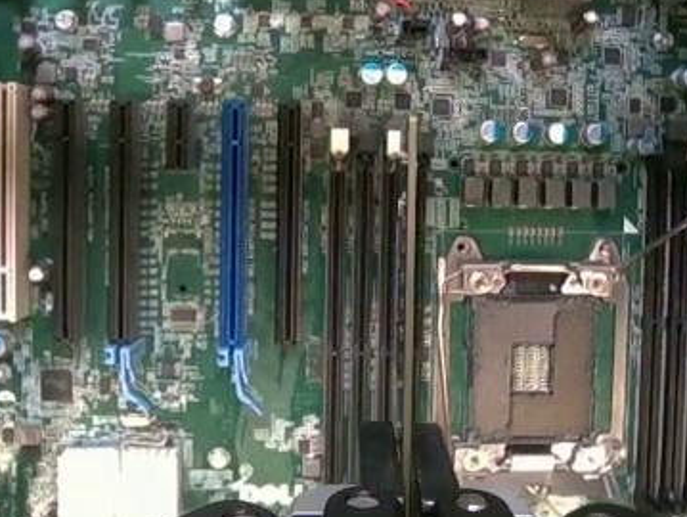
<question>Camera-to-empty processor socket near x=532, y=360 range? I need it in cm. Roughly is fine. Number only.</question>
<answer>30</answer>
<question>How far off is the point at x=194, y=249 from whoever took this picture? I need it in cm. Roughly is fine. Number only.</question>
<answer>29</answer>
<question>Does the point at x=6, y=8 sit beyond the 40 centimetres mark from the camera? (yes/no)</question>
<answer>no</answer>
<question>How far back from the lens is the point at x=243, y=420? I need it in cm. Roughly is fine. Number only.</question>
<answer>29</answer>
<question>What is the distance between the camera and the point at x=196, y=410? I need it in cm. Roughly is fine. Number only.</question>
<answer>29</answer>
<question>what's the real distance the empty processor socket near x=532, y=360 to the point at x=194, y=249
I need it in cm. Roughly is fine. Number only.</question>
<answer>14</answer>
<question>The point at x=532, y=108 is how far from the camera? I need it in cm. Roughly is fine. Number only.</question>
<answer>29</answer>
